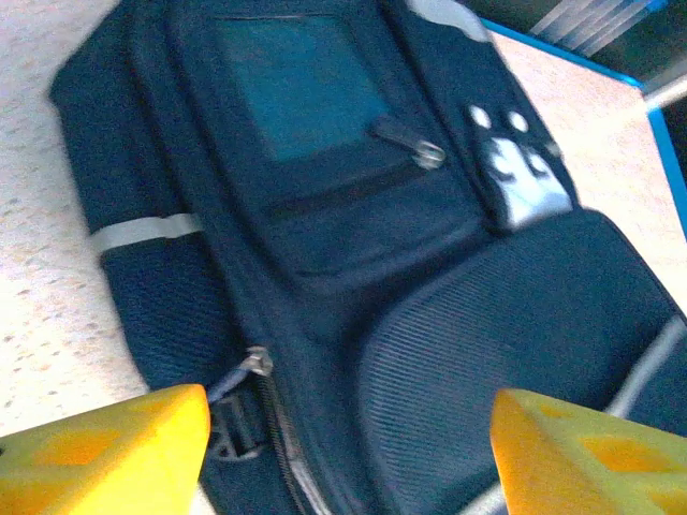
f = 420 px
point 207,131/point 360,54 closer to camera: point 207,131
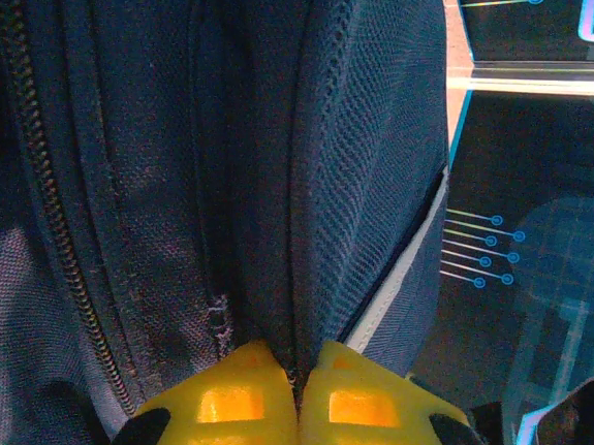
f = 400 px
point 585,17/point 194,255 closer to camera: point 194,255
